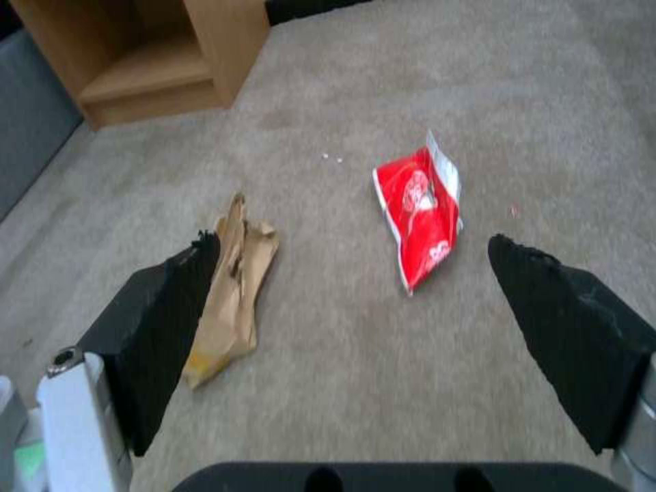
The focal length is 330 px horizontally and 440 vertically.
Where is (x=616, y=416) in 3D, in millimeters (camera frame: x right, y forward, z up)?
(64, 75, -29)

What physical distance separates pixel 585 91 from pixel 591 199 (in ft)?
0.595

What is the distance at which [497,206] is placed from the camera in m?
0.414

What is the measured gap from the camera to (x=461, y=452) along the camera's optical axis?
28.4 cm

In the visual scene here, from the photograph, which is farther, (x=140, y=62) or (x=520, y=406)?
(x=140, y=62)

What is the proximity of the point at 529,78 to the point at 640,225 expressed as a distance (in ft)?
0.850

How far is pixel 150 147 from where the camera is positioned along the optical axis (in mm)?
719

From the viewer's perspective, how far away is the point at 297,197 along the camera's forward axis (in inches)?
20.28

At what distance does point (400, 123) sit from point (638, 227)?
32.2 cm

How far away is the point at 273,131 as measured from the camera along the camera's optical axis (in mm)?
634

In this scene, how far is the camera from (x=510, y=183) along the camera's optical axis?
429 millimetres

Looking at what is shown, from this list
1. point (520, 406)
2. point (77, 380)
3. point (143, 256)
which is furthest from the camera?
point (143, 256)

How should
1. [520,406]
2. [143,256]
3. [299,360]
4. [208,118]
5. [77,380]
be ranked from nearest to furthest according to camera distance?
[77,380] < [520,406] < [299,360] < [143,256] < [208,118]

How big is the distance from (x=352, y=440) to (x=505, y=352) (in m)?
0.159

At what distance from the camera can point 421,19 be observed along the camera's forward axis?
2.424 feet

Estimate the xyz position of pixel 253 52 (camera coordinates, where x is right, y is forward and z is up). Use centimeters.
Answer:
(-18.9, 82.3, 36.4)

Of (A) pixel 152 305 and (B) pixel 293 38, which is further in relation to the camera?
(B) pixel 293 38

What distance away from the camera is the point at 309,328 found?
385 mm

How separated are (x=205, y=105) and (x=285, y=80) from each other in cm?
18.5

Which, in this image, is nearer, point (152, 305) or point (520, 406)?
point (152, 305)

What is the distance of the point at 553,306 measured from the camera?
92 mm

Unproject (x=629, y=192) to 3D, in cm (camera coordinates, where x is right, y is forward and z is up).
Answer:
(34.4, 38.1, 4.8)

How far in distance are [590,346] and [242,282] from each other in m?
0.364
